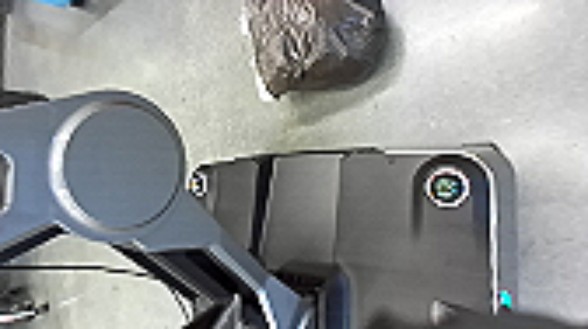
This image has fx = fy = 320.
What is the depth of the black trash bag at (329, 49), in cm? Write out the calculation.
Physical span: about 28.2 cm
Endpoints: (257, 49), (379, 49)
Span in pixels = 379 - 257 = 122 px
Depth = focal length * physical span / span in pixels = 320 * 28.2 / 122 = 74.0 cm
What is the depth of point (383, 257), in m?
0.474
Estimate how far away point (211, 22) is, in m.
1.170
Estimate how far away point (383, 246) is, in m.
0.476
